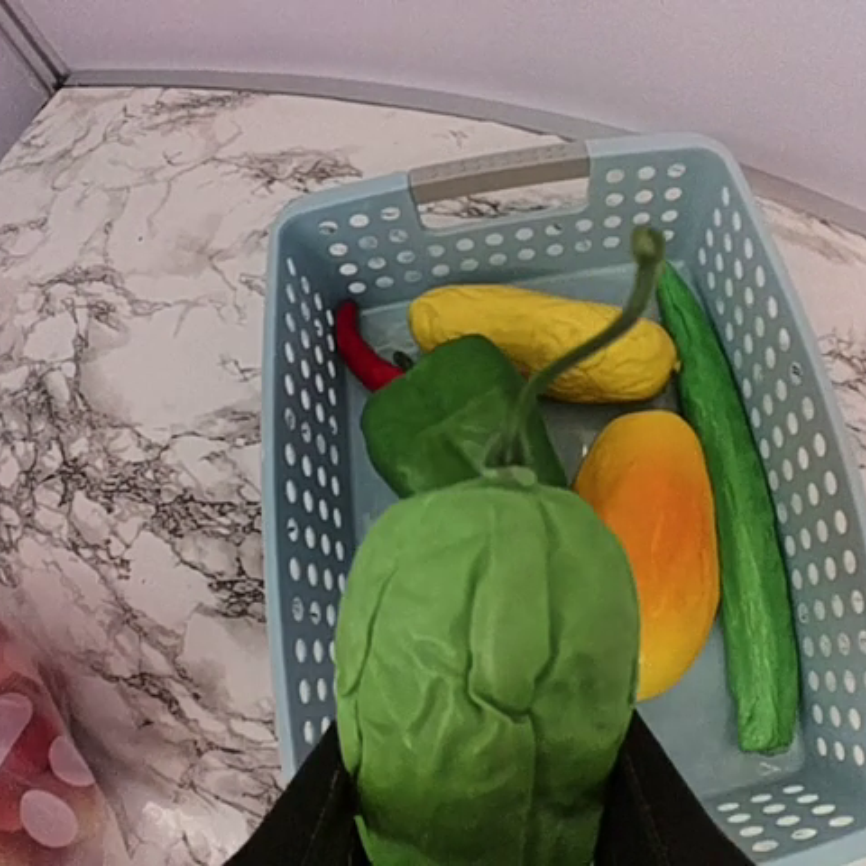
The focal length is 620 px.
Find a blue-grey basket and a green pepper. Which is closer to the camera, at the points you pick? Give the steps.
Blue-grey basket: at (825, 803), depth ≈ 17.8 cm
Green pepper: at (488, 644), depth ≈ 6.7 cm
Comparison: 6.7 < 17.8
Answer: green pepper
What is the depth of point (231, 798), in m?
0.253
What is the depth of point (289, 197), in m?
0.375
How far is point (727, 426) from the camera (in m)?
0.259
